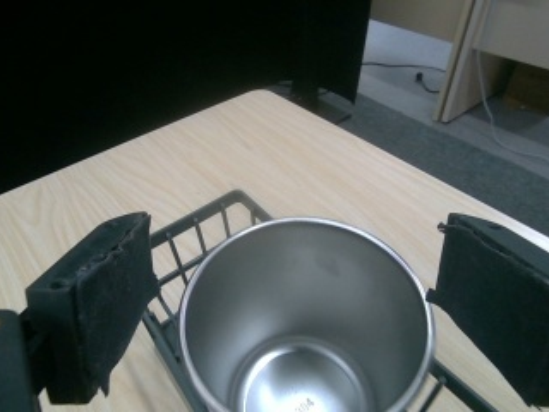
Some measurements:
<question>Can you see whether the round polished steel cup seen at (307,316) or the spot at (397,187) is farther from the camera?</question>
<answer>The spot at (397,187).</answer>
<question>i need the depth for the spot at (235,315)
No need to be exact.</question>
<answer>6 inches.</answer>
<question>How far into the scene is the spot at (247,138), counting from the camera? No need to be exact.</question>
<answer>19 inches.</answer>
